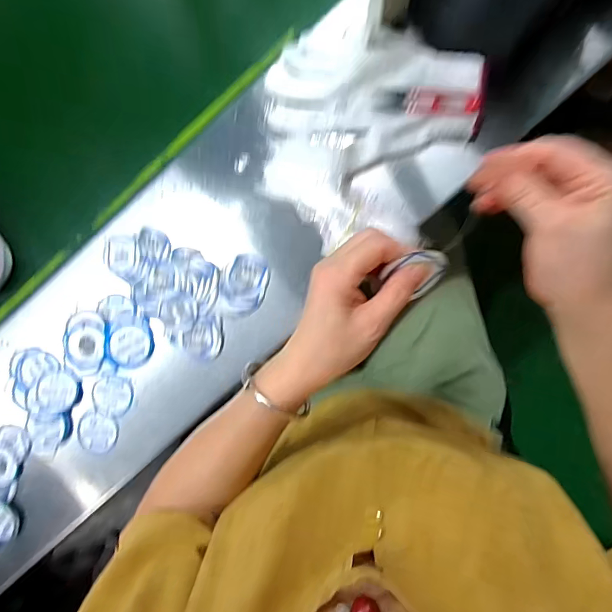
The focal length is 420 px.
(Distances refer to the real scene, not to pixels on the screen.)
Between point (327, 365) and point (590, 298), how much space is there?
17.4cm

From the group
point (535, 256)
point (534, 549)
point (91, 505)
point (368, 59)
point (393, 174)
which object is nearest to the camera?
point (534, 549)

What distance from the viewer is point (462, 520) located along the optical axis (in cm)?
27.1

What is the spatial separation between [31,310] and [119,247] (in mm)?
132

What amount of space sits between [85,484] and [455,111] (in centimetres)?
56.3

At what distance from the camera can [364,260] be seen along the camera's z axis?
0.901ft

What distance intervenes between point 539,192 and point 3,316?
1.878 ft

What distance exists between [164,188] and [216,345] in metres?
0.19

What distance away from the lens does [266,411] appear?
33.0cm

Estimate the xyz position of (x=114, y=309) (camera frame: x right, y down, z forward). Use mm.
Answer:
(-217, 4, 472)

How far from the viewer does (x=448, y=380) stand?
1.749 ft

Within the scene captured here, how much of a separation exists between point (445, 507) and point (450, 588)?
0.05 m

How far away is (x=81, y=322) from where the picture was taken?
474 mm

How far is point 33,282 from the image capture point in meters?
0.50

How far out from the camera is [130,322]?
471 mm

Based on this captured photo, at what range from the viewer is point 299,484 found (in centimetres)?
30.6

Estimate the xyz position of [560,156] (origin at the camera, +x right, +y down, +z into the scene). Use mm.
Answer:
(157, -92, 256)

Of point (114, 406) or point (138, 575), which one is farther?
point (114, 406)

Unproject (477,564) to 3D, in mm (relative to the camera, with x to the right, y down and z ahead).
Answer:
(102, 154, 248)

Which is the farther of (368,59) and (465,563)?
(368,59)

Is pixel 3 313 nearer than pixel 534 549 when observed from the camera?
No

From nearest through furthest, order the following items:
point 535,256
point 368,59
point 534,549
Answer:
point 534,549
point 535,256
point 368,59

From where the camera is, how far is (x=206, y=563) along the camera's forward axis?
285 mm
